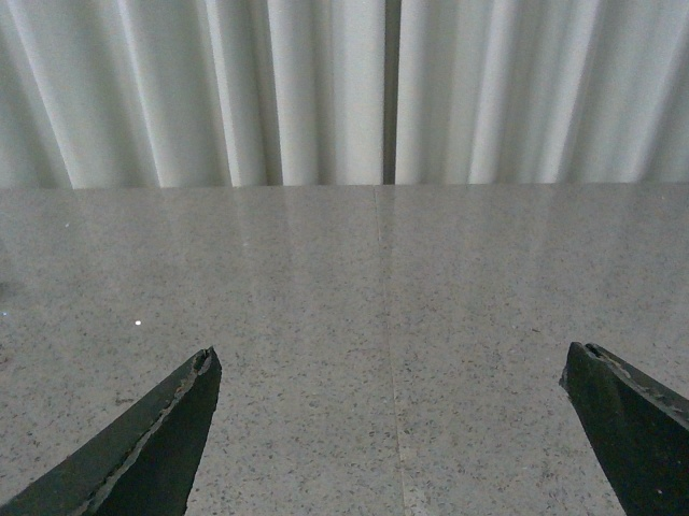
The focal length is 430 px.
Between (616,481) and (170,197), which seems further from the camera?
(170,197)

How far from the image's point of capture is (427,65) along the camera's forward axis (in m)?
0.593

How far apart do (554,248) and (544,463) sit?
0.948 ft

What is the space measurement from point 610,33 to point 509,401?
1.849 ft

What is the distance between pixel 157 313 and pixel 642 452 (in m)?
0.381

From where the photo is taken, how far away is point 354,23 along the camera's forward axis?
571mm

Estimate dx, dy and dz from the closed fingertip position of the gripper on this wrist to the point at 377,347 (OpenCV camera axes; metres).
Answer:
(0.018, 0.045, 0.243)

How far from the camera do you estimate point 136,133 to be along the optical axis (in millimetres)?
679

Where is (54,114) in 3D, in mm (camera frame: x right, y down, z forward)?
(-426, -218, 622)

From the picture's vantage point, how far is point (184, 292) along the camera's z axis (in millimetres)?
413

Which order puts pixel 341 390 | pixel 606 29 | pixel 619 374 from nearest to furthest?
pixel 619 374, pixel 341 390, pixel 606 29

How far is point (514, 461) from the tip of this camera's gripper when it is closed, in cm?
20.6

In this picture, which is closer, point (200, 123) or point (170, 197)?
point (170, 197)

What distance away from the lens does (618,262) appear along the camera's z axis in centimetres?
45.3

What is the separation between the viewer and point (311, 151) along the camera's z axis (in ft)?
2.208

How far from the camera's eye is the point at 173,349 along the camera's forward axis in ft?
1.127

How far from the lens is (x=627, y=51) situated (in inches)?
23.29

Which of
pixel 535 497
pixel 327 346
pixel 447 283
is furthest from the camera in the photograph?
pixel 447 283

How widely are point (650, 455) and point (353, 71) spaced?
61.2 centimetres

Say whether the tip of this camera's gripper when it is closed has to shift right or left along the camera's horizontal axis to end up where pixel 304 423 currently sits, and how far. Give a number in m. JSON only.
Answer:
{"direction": "left", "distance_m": 0.035}

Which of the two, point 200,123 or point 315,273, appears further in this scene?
point 200,123

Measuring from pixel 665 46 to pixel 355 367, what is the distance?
61.9 cm

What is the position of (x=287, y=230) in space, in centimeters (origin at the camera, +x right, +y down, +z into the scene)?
(-7.0, -4.0, 53.0)

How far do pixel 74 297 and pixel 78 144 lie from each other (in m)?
0.356

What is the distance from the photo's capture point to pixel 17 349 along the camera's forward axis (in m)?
0.346

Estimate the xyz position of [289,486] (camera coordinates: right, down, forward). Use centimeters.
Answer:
(-3.2, 12.9, 24.5)

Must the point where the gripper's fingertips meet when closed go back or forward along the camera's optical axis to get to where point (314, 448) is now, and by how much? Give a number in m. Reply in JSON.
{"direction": "forward", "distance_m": 0.165}
